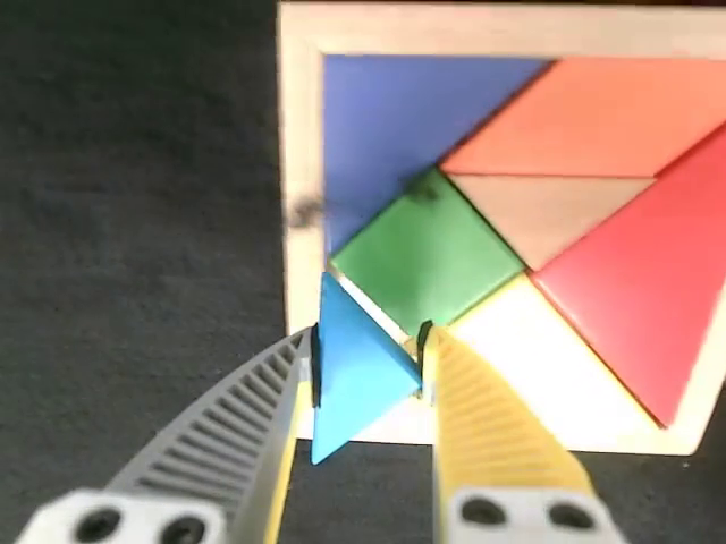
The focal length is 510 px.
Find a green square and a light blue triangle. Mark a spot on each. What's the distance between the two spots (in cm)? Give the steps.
Green square: pixel (425, 260), depth ≈ 13.0 cm
Light blue triangle: pixel (353, 380), depth ≈ 11.7 cm
Gap in the image plane ≈ 3.3 cm
Depth gap = 13.0 − 11.7 = 1.3 cm
Total distance = √(gap in the image plane² + depth gap²) = √(3.3² + 1.3²) = 3.5 cm
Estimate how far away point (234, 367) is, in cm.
15.5
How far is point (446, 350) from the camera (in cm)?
11.6
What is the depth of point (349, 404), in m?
0.119
